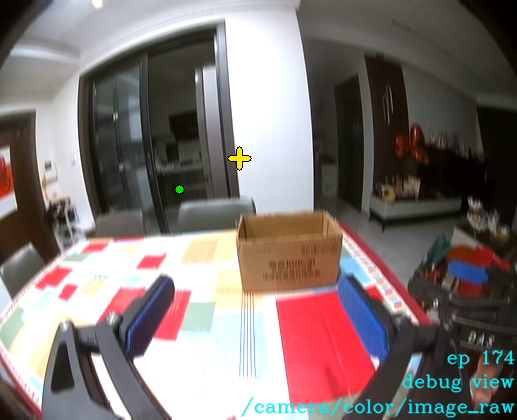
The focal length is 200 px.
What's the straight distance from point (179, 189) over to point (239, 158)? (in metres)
2.39 metres.

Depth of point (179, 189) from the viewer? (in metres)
3.45 metres.

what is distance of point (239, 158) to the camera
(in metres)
1.45 metres.

